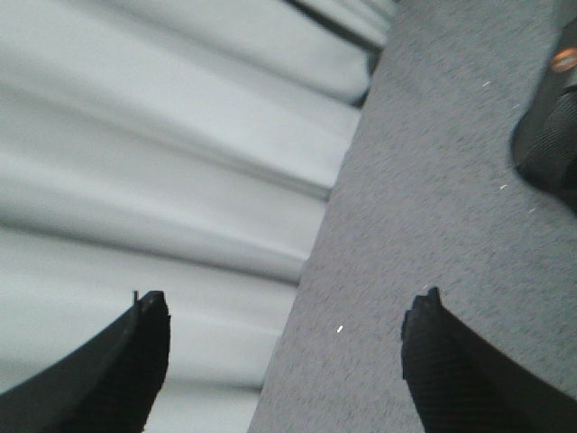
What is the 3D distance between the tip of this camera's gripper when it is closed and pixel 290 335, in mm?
518

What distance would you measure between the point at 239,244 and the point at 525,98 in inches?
14.28

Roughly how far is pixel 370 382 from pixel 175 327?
230 millimetres

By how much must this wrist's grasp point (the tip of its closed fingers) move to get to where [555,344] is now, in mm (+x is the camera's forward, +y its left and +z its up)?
(256, -222, -88)

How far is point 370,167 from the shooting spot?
606mm

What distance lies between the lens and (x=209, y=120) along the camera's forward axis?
524 millimetres

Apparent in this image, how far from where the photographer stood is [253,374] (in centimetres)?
62.0

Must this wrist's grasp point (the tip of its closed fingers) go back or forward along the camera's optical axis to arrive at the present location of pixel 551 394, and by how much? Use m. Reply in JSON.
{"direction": "back", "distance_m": 0.044}

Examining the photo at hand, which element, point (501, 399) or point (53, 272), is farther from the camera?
point (53, 272)

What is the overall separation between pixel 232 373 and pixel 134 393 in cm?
55.1

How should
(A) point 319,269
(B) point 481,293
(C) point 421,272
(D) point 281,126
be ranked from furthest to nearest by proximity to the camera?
(A) point 319,269 > (D) point 281,126 > (C) point 421,272 > (B) point 481,293

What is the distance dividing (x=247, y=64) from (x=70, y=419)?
1.705 ft

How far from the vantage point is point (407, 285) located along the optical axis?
49.9 cm

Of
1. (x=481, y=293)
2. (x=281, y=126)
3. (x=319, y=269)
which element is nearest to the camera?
(x=481, y=293)

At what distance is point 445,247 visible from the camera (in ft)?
1.57

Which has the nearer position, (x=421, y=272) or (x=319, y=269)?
(x=421, y=272)

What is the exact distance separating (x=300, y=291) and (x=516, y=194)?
0.31m

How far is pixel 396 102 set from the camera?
0.61 m

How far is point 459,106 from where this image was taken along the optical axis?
53.2 cm

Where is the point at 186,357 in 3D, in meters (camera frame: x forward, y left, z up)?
(0.558, 0.129, -0.198)

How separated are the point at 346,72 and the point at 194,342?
1.445 feet

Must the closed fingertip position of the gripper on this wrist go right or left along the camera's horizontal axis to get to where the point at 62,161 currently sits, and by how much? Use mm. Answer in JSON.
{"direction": "left", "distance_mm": 218}

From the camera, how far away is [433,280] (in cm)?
47.7

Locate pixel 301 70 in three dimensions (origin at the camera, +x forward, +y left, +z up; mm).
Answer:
(630, -18, 181)

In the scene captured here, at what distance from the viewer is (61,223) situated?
0.47m

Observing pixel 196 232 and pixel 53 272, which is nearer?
pixel 53 272

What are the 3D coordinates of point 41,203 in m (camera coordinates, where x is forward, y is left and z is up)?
(0.455, 0.251, -0.005)
